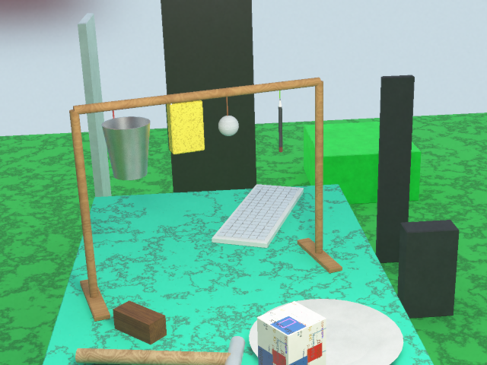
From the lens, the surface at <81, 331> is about 1.43 m away.
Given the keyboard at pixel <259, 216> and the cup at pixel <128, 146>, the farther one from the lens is the keyboard.
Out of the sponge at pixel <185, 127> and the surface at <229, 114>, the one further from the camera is the surface at <229, 114>.
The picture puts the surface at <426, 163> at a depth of 4.93 m.
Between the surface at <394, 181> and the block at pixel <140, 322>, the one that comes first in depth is the block at pixel <140, 322>.
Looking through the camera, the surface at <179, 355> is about 1.30 m away.
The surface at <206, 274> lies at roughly 1.63 m from the camera.
